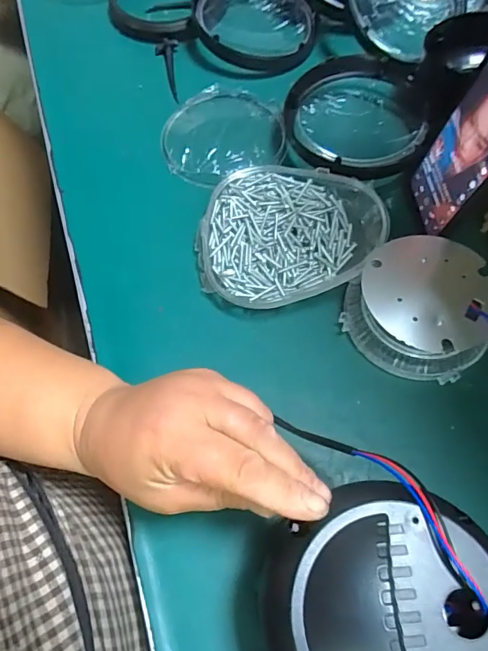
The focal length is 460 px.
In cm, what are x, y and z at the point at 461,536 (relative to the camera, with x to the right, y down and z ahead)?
(11.1, 10.9, 23.0)

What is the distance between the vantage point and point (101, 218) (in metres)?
0.876

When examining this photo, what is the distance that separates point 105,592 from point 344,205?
1.160 ft

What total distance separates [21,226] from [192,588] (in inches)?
41.04

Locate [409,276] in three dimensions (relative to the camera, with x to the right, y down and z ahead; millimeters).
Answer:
(124, -34, 356)

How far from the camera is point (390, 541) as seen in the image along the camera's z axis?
23.0cm

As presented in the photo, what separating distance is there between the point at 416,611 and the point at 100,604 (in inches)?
7.48

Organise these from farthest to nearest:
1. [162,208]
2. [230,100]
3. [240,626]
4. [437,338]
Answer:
1. [162,208]
2. [230,100]
3. [437,338]
4. [240,626]

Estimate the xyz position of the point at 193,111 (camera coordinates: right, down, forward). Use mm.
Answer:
(-54, -221, 503)

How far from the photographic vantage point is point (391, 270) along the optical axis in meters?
0.357

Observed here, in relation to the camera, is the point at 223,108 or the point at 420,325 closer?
the point at 420,325

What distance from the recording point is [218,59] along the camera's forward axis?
0.535 meters

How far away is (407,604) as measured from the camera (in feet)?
0.713

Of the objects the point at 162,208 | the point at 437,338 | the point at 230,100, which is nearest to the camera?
the point at 437,338

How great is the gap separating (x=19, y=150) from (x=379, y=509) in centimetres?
109.3

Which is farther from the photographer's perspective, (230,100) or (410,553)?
(230,100)

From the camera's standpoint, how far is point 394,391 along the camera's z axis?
13.98 inches

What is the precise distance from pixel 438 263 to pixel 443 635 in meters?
0.251

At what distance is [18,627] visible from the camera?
0.712 ft

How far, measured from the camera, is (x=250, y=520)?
0.307 meters

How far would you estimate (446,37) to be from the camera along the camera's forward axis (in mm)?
485

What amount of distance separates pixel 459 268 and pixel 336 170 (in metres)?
0.136

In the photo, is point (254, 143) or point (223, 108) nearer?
point (254, 143)
